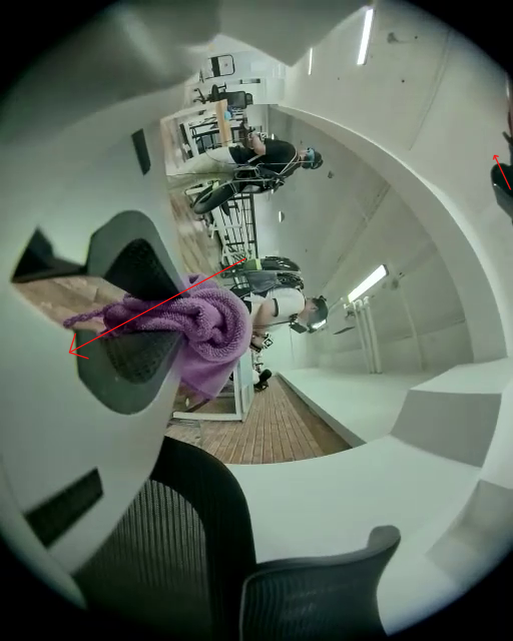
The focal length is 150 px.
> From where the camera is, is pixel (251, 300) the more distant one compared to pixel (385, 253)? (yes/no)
no
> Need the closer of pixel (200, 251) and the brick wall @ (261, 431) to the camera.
the brick wall @ (261, 431)
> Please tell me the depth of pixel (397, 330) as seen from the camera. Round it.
approximately 2.0 m
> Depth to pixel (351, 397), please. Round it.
approximately 1.3 m
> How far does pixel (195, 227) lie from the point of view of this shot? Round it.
approximately 2.3 m
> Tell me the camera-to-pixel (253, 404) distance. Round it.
approximately 2.0 m
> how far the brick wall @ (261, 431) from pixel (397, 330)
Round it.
approximately 2.6 m
